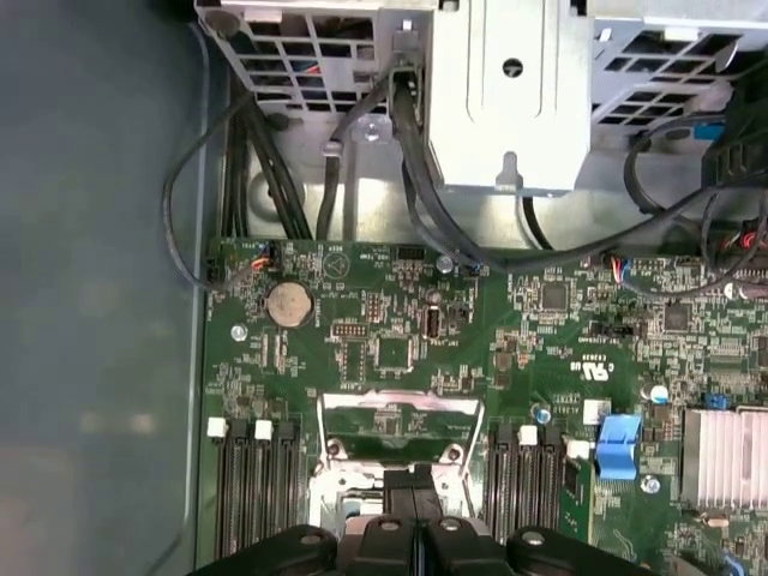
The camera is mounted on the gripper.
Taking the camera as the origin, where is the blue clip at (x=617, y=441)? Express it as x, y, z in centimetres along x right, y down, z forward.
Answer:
(10.9, 6.8, 21.8)
